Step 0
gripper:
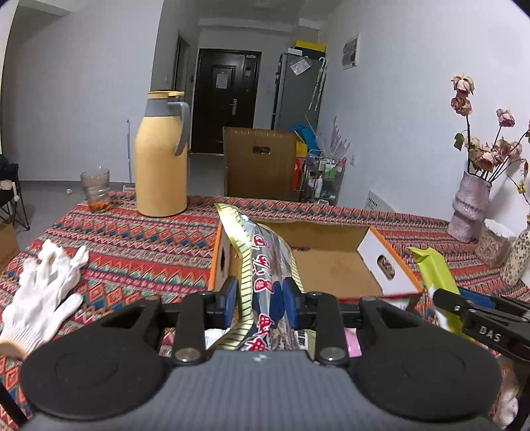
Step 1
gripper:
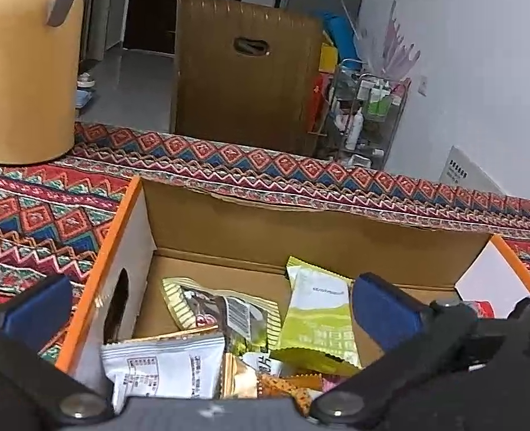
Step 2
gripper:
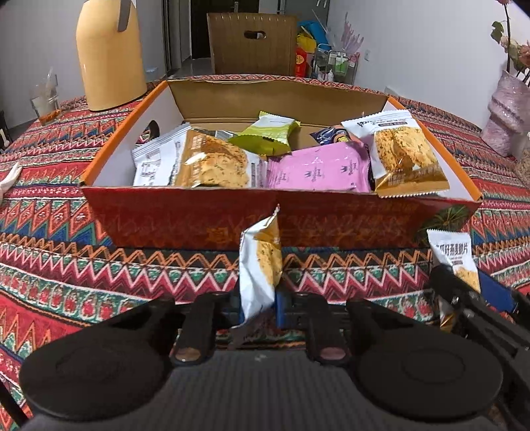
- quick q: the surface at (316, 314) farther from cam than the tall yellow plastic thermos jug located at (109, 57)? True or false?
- False.
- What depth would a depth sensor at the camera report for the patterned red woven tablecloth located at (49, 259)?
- 169 millimeters.
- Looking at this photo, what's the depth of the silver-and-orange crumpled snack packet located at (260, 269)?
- 126 millimeters.
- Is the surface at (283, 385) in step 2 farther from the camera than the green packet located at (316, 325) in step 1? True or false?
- False.
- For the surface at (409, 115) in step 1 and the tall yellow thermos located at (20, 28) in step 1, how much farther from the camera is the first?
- 1582 millimeters.
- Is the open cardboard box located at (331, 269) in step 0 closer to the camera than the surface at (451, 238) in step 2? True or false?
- False.
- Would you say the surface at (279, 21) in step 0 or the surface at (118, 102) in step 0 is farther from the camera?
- The surface at (279, 21) in step 0.
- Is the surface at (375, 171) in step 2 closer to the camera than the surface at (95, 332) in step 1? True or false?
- True.
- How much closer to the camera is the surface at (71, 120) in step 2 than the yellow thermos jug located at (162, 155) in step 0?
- 154 millimeters.
